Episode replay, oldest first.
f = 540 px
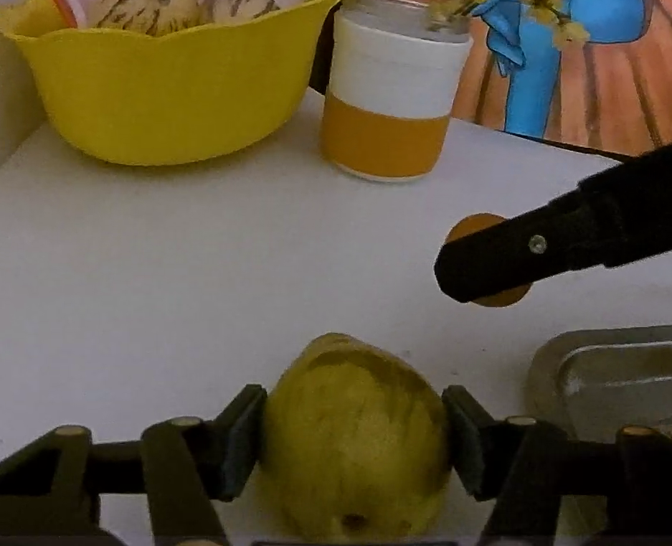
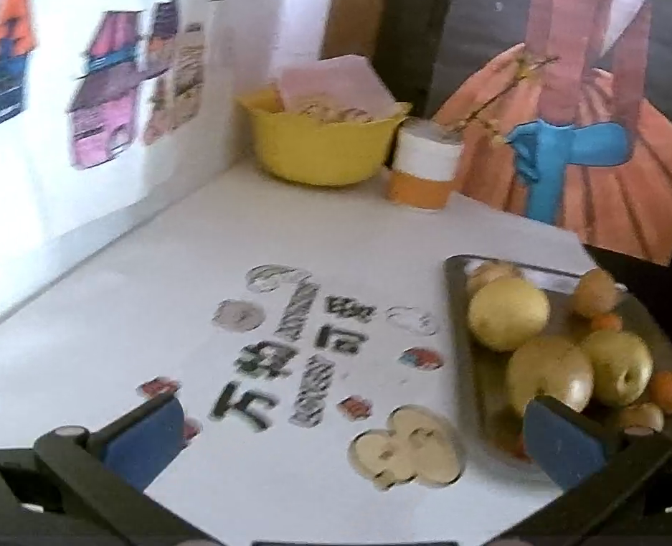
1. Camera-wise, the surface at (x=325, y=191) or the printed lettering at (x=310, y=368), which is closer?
The printed lettering at (x=310, y=368).
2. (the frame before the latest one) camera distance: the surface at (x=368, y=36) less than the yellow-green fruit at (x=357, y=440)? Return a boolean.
False
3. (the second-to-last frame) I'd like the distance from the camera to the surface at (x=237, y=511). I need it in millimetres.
~143 millimeters.
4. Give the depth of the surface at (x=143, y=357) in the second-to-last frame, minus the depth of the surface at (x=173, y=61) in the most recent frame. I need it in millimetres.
-232 millimeters.
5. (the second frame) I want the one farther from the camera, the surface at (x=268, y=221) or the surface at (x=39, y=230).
The surface at (x=268, y=221).
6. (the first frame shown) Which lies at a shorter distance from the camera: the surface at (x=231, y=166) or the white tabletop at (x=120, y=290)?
The white tabletop at (x=120, y=290).
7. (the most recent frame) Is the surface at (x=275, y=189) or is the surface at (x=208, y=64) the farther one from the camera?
The surface at (x=275, y=189).
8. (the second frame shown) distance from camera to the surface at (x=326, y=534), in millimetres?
~209 millimeters.
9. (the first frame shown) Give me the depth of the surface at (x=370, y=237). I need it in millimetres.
~270 millimeters.
